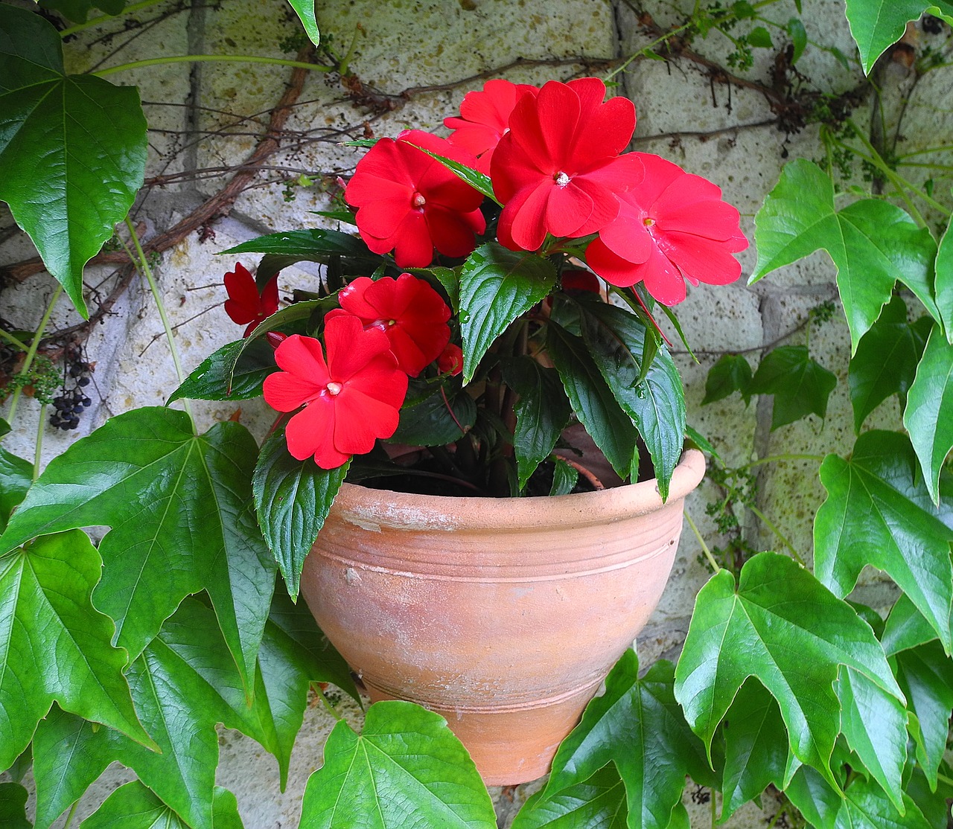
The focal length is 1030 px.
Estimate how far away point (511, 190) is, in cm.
56.6
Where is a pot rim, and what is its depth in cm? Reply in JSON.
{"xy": [520, 506], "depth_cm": 60.9}
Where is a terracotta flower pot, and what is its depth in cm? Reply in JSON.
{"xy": [496, 604], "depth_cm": 63.4}
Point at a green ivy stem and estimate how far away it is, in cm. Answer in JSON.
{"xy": [210, 60], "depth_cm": 79.2}
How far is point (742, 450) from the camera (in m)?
1.029
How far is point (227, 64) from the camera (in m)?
0.830
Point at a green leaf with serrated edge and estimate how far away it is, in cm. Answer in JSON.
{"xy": [776, 654], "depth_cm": 68.9}
